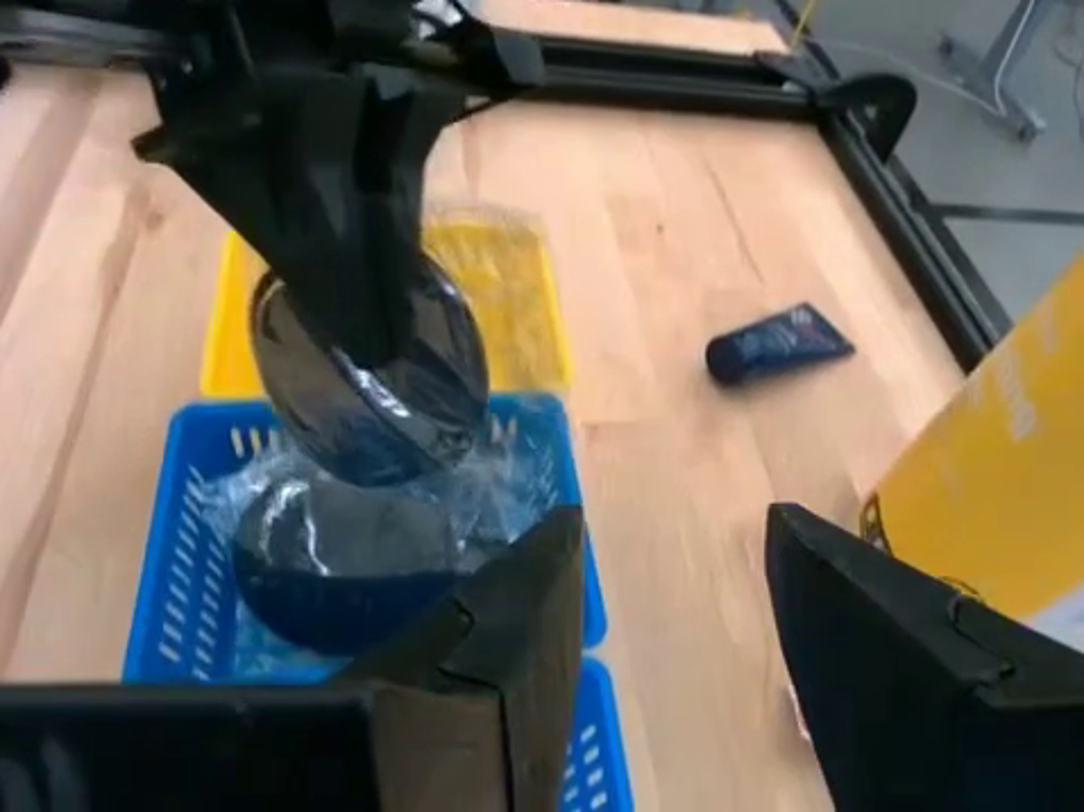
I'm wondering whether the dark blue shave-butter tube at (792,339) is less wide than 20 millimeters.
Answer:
No.
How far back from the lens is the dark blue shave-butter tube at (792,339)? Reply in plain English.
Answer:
The dark blue shave-butter tube at (792,339) appears at a camera distance of 0.434 meters.
